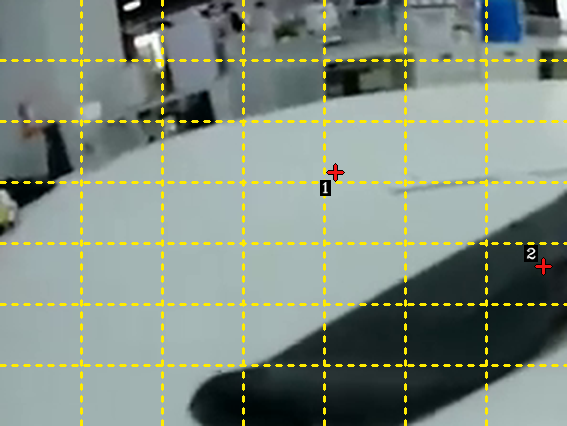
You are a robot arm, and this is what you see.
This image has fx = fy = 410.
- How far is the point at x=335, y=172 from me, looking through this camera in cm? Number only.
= 54.7
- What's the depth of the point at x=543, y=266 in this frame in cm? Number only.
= 26.2
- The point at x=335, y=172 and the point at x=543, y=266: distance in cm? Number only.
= 32.6
